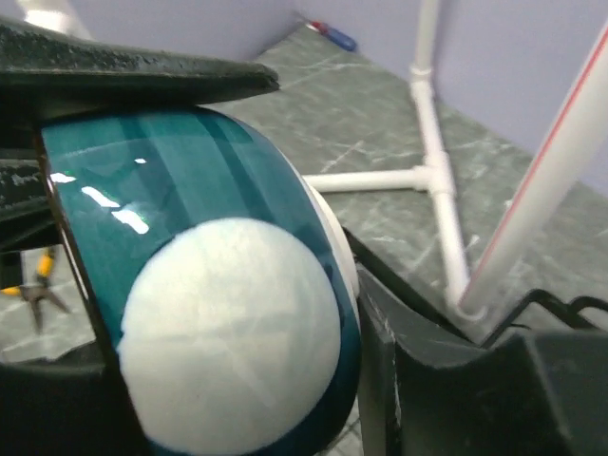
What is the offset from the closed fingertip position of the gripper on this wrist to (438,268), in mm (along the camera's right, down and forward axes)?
(173, 33, 368)

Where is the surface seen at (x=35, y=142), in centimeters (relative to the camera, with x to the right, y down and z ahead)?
(-5.2, -1.7, 8.0)

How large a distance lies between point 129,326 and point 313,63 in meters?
0.737

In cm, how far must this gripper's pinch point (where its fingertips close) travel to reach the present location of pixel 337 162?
48.5

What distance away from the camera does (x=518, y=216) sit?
0.267 m

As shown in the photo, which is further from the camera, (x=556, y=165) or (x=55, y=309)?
(x=55, y=309)

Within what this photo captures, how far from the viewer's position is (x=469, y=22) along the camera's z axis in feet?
1.757

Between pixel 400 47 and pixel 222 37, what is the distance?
0.994 ft

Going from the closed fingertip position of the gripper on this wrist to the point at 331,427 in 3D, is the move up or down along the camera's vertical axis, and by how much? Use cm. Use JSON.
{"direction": "down", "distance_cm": 2.3}

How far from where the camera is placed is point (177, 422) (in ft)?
0.226

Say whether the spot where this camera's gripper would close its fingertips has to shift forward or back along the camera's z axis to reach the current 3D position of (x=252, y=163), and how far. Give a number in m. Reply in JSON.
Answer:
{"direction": "back", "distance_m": 0.064}

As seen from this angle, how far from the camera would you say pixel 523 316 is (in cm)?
47.5

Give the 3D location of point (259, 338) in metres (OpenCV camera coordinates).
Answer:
(-0.008, 0.019, 0.072)

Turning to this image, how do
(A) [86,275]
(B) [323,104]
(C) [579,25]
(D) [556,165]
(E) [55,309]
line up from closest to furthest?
(A) [86,275] → (D) [556,165] → (C) [579,25] → (E) [55,309] → (B) [323,104]

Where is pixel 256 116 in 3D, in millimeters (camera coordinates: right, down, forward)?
(-78, -186, 685)

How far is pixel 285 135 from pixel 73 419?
24.70 inches

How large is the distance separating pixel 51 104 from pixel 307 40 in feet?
2.487

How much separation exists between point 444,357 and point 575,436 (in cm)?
3.7

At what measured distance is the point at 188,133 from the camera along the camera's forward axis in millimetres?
85

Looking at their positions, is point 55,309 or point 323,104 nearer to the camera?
point 55,309

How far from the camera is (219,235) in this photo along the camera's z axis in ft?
0.243

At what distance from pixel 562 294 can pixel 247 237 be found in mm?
520

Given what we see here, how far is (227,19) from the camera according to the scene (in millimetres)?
695

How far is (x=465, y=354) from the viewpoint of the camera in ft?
0.225

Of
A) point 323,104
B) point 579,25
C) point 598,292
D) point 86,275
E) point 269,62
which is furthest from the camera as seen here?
point 269,62

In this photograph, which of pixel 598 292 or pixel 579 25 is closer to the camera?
pixel 579 25

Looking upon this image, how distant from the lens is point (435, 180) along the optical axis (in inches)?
21.51
